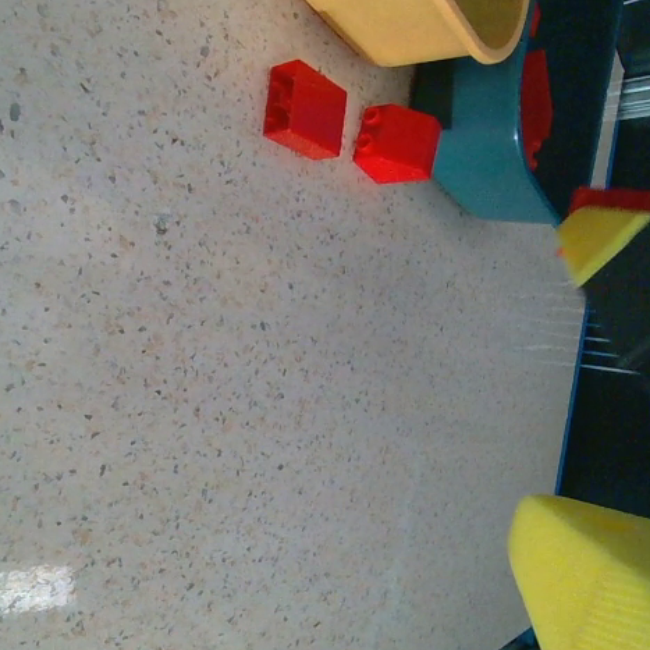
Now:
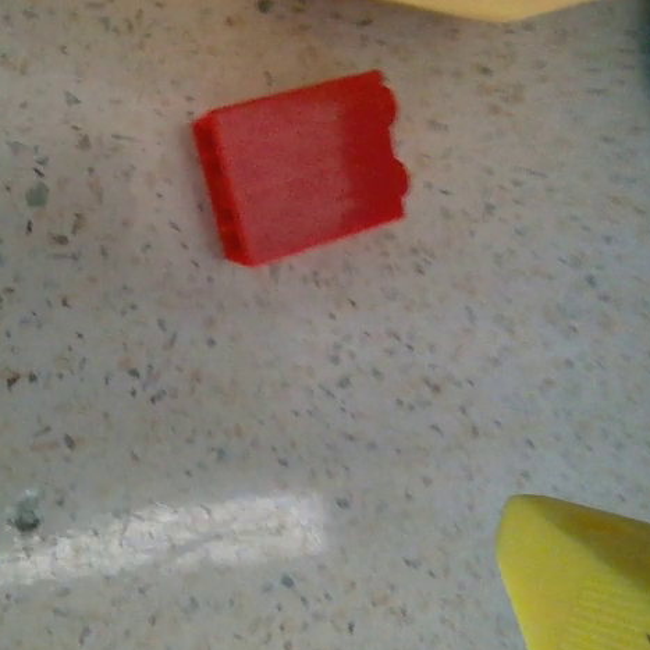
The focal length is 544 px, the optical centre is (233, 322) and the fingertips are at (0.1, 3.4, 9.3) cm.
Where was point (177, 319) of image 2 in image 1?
[244, 143]
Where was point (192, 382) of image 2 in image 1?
[243, 181]
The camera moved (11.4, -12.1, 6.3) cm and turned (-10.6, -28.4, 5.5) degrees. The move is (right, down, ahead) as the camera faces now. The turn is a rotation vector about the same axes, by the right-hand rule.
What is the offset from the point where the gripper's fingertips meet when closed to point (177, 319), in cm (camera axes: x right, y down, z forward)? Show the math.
In image 1: (244, 143)
Lens distortion: small
Without the rotation = (244, 143) rotated by (10.6, 28.4, -5.5) degrees = (528, -32)
Shift in x = 528 - 177 = 351 px
Pixels from centre = 528 - 233 = 295 px
Depth = (focal length × move right - pixels from centre × move ahead) / shift = (544 × 11.4 - 295 × 6.3) / 351 = (6201.6 - 1858.5) / 351 = 4343.1 / 351 = 12.4 cm
Right of the camera = (x - centre x) × depth / focal length = (177 - 233) × 12.4 / 544 = -1.3 cm
Down from the camera = (y - centre y) × depth / focal length = (319 - 322) × 12.4 / 544 = -0.1 cm
From the fingertips = (right, down, depth) - fingertips = (-1.3, -0.1, 12.4) - (0.1, 3.4, 9.3) = (-1.4, -3.5, 3.1) cm
Between the fingers? no
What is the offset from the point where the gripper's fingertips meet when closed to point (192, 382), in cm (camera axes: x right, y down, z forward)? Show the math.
In image 1: (243, 181)
Lens distortion: small
Without the rotation = (243, 181) rotated by (10.6, 28.4, -5.5) degrees = (530, 19)
Shift in y = 19 - 382 = -363 px
Pixels from centre = 19 - 322 = -303 px
Depth = (focal length × move down - pixels from centre × move ahead) / shift = (544 × (-12.1) - (-303) × 6.3) / (-363) = (-6582.4 - (-1908.9)) / (-363) = -4673.5 / (-363) = 12.9 cm
Right of the camera = (x - centre x) × depth / focal length = (192 - 233) × 12.9 / 544 = -1.0 cm
Down from the camera = (y - centre y) × depth / focal length = (382 - 322) × 12.9 / 544 = 1.4 cm
From the fingertips = (right, down, depth) - fingertips = (-1.0, 1.4, 12.9) - (0.1, 3.4, 9.3) = (-1.1, -2.0, 3.6) cm
Between the fingers? no
